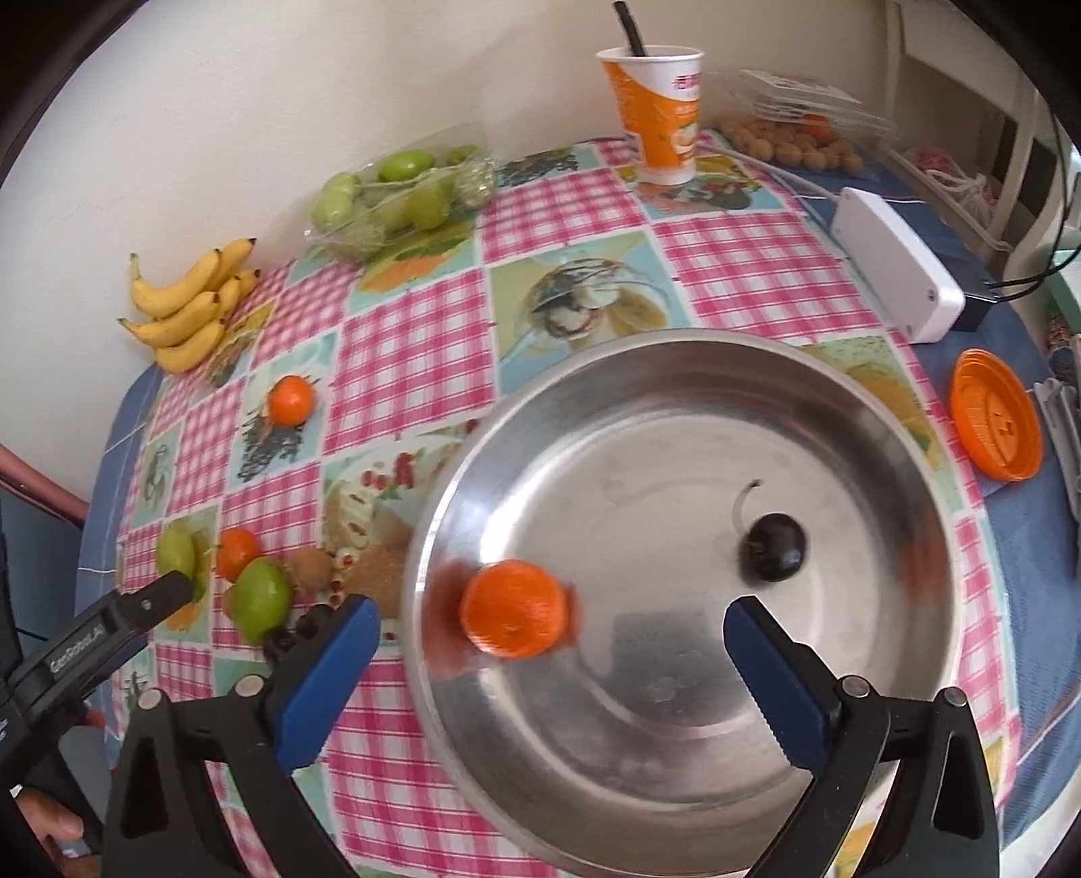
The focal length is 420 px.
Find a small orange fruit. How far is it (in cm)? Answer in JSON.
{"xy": [512, 611], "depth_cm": 14.5}
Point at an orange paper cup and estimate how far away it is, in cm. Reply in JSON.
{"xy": [659, 144], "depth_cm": 23.9}
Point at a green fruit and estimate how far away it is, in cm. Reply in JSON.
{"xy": [261, 598], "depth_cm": 17.9}
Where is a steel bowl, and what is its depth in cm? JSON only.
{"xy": [625, 751], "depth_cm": 14.2}
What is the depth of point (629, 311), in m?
0.225
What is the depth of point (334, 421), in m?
0.251
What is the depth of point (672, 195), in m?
0.261
